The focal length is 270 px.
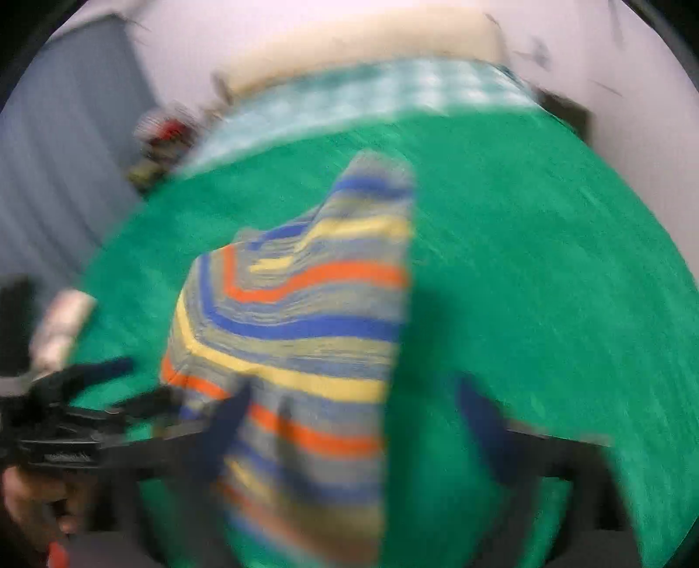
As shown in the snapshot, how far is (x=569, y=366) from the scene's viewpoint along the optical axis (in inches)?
6.85

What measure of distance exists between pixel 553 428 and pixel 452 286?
0.537ft

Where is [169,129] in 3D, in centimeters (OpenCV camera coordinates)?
(-130.7, -122.6, 127.8)

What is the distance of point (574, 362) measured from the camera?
0.174m

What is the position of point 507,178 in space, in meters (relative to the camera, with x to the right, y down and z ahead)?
(0.240, -0.193, 0.343)

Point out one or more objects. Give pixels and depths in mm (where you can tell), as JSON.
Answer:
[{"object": "green blanket", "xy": [546, 262], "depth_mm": 238}, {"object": "garment", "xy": [306, 315]}]

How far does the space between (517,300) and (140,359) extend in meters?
0.475

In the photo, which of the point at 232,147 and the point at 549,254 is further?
the point at 232,147

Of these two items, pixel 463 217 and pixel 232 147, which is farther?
pixel 232 147

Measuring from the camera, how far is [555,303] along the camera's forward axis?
0.688 feet

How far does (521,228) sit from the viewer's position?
27.5 centimetres

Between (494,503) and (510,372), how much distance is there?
0.351 ft

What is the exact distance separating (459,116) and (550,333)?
65.3 centimetres

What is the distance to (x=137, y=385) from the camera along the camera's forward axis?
0.266 meters

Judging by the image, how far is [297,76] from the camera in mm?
953

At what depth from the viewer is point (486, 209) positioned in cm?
30.9

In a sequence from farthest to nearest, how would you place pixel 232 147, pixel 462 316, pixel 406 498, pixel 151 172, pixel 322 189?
pixel 151 172 → pixel 232 147 → pixel 322 189 → pixel 462 316 → pixel 406 498

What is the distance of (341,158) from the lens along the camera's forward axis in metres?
0.502
